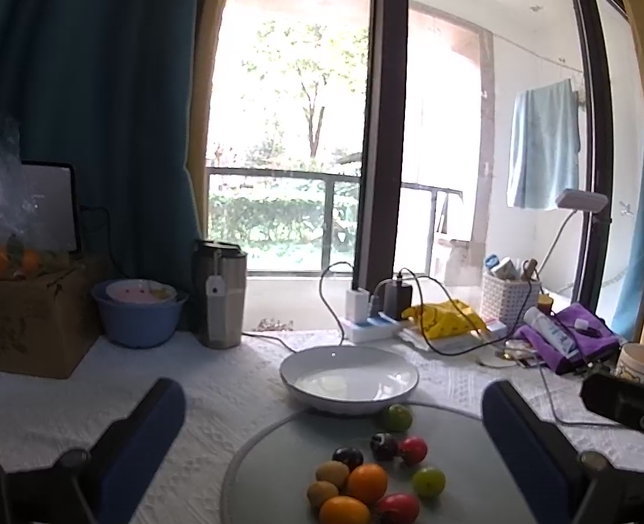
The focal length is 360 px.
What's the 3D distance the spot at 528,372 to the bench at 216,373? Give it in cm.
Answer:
47.9 cm
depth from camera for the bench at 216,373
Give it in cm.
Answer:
46.7 cm
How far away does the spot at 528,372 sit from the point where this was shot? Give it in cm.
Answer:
48.4 cm
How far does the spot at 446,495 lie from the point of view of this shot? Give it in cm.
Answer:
25.0 cm
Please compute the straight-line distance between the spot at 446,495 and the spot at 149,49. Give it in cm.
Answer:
69.1 cm
